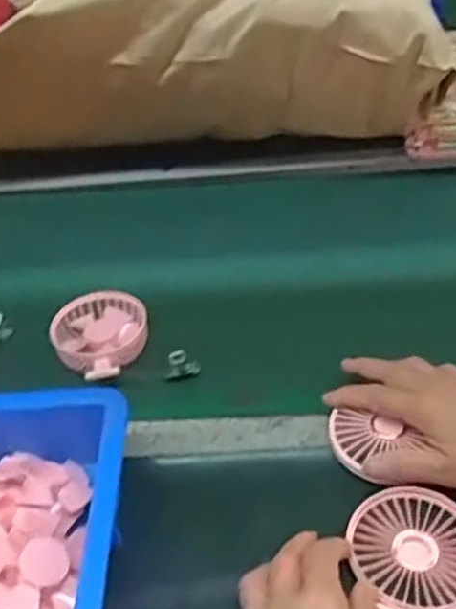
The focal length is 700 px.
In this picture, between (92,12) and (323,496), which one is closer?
(323,496)

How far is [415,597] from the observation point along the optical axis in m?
0.46

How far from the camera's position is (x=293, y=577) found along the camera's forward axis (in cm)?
43.6

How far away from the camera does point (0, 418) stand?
531 millimetres

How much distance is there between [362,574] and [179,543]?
0.419ft

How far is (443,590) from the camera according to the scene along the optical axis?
1.519ft

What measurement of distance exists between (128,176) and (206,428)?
0.47 metres

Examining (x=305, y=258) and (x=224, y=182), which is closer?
(x=305, y=258)

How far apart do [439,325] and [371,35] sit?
1.231 feet

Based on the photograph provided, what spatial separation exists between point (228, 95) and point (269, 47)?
9.1 cm

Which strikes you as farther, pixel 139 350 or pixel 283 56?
pixel 283 56

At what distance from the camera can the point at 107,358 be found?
2.067 feet

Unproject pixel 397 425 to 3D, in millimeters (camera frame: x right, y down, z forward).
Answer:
(126, 90, 534)

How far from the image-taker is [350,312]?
687 millimetres

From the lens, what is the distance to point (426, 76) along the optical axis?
2.735 ft

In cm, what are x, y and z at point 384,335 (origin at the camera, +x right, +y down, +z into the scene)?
(15.1, 3.0, 68.9)

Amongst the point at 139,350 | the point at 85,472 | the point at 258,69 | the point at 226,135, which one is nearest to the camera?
the point at 85,472

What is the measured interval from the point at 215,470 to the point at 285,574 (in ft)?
0.36

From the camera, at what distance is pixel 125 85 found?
3.033ft

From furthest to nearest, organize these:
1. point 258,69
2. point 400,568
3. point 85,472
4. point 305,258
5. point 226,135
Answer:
1. point 226,135
2. point 258,69
3. point 305,258
4. point 85,472
5. point 400,568

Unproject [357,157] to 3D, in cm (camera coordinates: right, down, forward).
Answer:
(16.4, -18.7, 89.4)

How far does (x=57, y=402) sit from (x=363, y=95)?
0.56m

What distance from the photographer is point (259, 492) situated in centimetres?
52.6
